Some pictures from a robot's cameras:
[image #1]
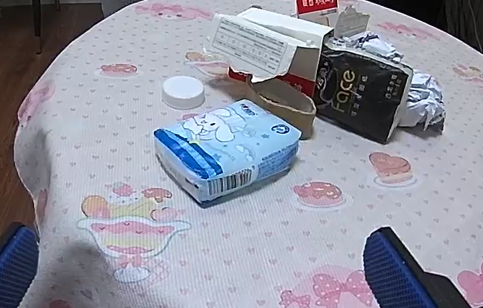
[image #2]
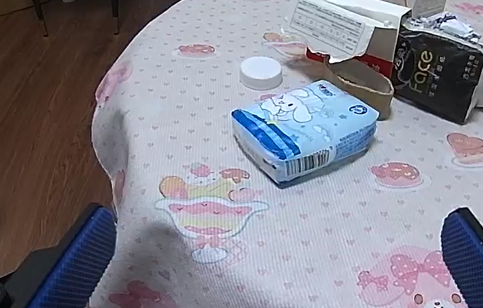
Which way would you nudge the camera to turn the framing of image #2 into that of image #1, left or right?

right

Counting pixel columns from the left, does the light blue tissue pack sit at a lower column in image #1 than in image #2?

yes

